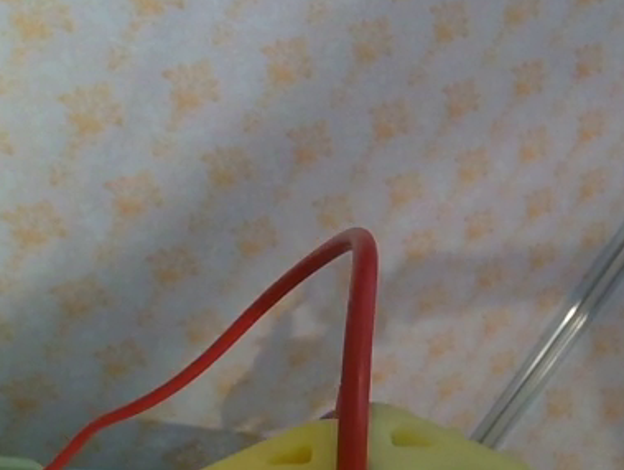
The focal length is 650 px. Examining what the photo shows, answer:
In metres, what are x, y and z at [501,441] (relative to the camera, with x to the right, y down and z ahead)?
(0.311, 0.337, 1.058)

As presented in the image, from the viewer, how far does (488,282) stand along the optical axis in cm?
90.8

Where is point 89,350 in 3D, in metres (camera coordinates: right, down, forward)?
(-0.235, 0.121, 0.707)

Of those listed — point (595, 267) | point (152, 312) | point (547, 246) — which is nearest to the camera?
point (152, 312)

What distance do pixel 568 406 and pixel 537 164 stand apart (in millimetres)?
402

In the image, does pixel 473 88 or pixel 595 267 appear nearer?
pixel 473 88

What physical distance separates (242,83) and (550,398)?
28.27 inches

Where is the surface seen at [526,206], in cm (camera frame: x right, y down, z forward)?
(29.1, -3.8, 86.2)

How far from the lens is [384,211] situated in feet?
2.53

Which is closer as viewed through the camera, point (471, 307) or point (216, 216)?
point (216, 216)

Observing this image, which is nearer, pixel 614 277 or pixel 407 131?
pixel 407 131

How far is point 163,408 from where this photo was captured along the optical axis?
78.5 centimetres

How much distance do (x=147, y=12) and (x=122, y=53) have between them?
4.2 cm

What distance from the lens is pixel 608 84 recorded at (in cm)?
81.1

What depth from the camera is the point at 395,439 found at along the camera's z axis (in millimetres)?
83

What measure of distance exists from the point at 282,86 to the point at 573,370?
0.67 meters

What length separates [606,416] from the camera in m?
0.94

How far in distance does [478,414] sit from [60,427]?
0.64 metres

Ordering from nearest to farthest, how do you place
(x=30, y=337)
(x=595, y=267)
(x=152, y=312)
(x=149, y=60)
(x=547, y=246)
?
(x=149, y=60), (x=30, y=337), (x=152, y=312), (x=547, y=246), (x=595, y=267)

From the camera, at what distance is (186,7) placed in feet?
1.87

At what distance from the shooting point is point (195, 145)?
0.64 meters

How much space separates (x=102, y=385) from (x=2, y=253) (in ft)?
0.65

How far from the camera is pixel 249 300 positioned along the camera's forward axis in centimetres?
76.0
